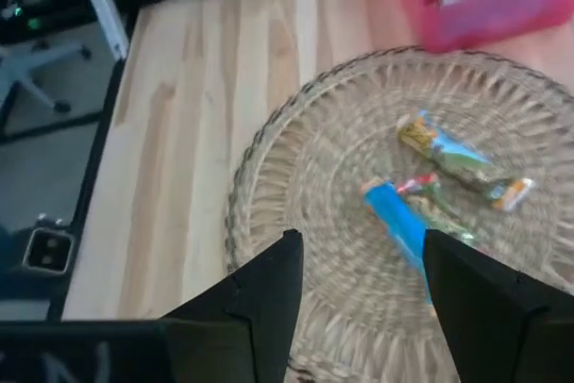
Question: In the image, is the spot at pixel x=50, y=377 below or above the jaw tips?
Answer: The spot at pixel x=50, y=377 appears below the jaw tips in the image.

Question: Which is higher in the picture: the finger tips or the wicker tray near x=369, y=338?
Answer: The finger tips are higher in the picture.

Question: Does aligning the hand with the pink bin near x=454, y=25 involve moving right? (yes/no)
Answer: yes

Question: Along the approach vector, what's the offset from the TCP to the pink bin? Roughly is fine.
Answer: Looks like 30 centimetres.

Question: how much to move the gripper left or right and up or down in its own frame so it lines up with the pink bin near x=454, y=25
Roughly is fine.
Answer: The gripper should go 11 centimetres right and 9 centimetres up.

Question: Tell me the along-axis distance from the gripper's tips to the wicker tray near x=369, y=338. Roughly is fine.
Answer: Approximately 13 centimetres.

